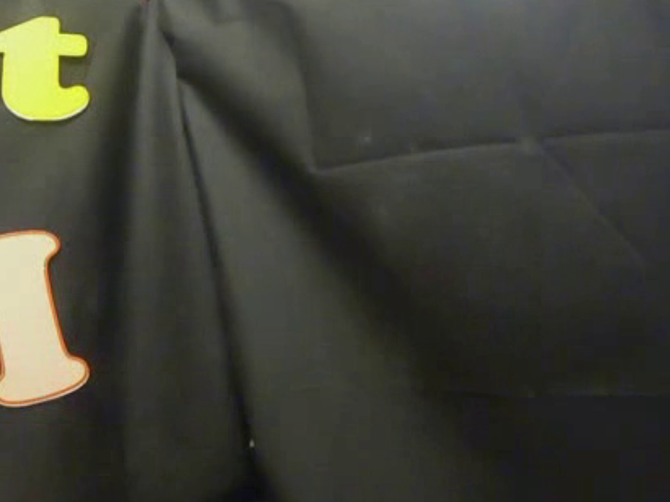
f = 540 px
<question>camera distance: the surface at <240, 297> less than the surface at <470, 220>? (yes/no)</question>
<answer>no</answer>
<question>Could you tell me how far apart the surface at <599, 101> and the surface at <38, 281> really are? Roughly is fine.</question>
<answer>33 inches</answer>
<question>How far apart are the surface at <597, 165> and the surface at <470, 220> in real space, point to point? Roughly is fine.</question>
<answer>7 inches</answer>
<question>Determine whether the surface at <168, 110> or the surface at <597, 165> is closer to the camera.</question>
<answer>the surface at <597, 165></answer>
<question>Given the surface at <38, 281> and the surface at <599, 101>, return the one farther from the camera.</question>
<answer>the surface at <38, 281></answer>
